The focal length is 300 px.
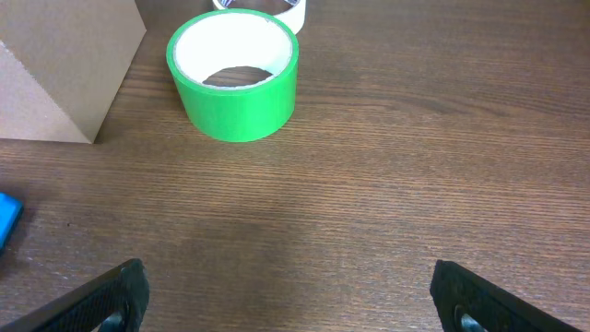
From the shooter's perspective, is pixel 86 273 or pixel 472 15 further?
pixel 472 15

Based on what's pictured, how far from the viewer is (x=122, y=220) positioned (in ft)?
0.625

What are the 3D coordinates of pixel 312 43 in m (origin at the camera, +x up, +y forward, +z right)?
(0.116, 0.287, 0.020)

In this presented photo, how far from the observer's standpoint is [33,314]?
0.199 feet

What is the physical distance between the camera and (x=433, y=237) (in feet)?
0.637

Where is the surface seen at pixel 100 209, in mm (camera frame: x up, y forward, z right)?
(-29, 194, -125)

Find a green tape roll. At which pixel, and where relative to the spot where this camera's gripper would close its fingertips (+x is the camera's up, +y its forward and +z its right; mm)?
(233,75), offset (113, 165, -51)

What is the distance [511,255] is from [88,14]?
325 mm

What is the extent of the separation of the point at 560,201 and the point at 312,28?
0.829 feet

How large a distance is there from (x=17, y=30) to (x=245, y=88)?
0.121 m

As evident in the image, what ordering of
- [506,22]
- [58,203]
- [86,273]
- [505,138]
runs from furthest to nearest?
1. [506,22]
2. [505,138]
3. [58,203]
4. [86,273]

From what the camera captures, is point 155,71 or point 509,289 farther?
point 155,71

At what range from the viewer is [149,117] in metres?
0.233

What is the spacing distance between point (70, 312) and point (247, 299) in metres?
0.120

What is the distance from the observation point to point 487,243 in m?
0.194

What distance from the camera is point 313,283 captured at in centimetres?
17.7

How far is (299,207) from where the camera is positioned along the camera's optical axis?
0.659 ft

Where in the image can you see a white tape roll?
[276, 7]

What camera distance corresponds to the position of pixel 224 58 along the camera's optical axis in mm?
253
